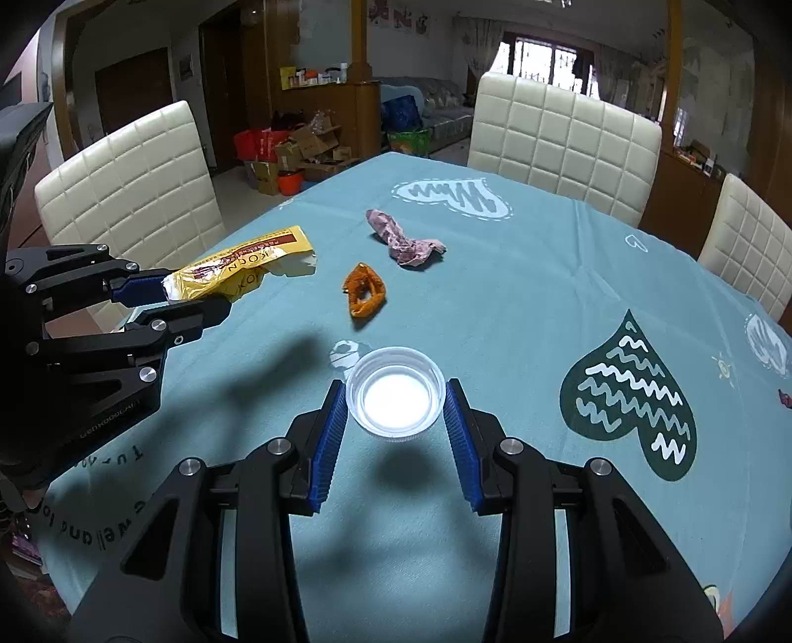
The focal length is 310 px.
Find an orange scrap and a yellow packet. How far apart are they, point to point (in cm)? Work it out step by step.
Orange scrap: pixel (361, 282), depth ≈ 24.2 cm
Yellow packet: pixel (235, 271), depth ≈ 13.5 cm
Offset in the image plane ≈ 5.2 cm
Depth offset = 24.2 - 13.5 = 10.7 cm
Distance = √(offset in the image plane² + depth offset²) = √(5.2² + 10.7²) = 11.9 cm
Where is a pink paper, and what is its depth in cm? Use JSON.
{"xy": [408, 251], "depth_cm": 27.0}
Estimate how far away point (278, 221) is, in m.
0.348
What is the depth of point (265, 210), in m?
2.058
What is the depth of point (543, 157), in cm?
50.0
